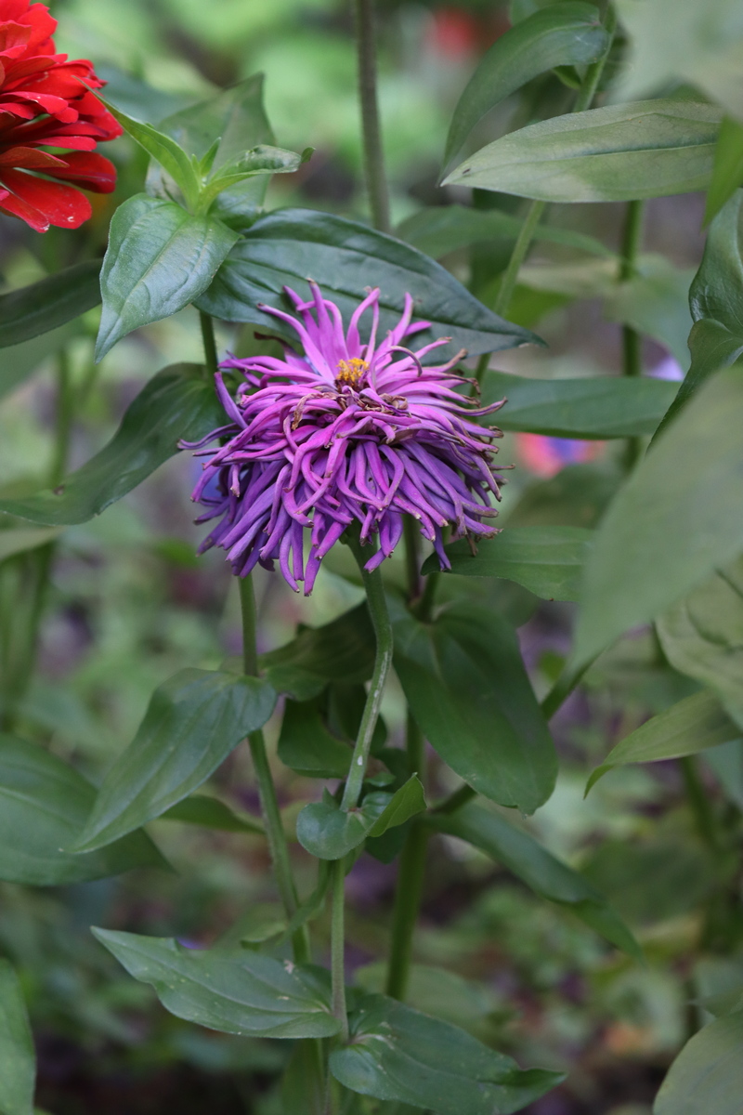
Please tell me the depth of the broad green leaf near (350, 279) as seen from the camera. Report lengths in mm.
About 402 millimeters

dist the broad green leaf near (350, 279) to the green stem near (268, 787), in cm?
About 14.0 centimeters

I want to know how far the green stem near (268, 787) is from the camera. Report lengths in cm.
About 41.7 centimeters

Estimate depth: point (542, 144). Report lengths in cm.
About 36.6 centimeters

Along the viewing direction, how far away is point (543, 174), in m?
About 0.363 meters

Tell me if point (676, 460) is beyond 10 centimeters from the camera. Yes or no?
Yes

